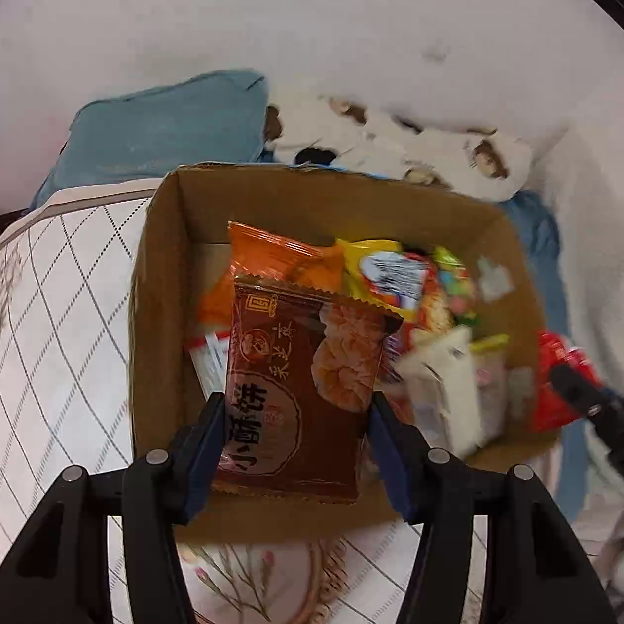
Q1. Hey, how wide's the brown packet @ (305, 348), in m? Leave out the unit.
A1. 0.052

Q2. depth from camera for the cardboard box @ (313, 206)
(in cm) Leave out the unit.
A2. 26.7

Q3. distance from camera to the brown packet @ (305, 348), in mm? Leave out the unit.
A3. 104

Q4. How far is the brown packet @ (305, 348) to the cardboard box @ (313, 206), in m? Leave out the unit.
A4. 0.195

